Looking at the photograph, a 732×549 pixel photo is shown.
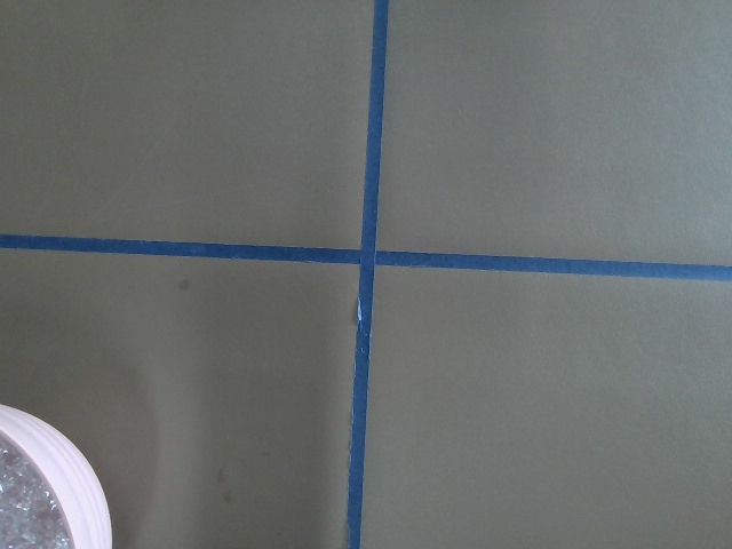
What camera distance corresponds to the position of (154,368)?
0.37m

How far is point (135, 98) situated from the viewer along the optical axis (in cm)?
38.7

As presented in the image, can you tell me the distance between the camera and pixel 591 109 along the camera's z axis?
372 millimetres

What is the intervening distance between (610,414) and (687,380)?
58 millimetres

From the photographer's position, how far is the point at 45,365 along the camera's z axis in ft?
1.24

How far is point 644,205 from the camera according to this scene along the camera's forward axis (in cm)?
36.6

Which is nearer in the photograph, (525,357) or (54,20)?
(525,357)

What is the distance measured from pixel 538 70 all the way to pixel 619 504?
0.30 m

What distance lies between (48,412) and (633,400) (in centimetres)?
40.7

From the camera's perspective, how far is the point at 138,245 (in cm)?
38.0

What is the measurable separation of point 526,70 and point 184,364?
1.047ft

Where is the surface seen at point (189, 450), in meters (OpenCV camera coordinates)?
(-0.124, 0.124, 0.369)

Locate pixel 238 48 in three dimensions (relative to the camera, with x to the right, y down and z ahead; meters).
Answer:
(-0.094, -0.164, 0.386)

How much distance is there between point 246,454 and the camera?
367 millimetres

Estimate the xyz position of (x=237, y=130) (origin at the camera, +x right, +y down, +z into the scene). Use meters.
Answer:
(-0.094, -0.102, 0.382)

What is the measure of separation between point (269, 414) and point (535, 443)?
7.25 inches

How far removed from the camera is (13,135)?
1.277ft

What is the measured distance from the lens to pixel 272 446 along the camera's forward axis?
0.37 m

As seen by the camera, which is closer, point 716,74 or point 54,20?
point 716,74

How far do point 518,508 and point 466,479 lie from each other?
40 millimetres
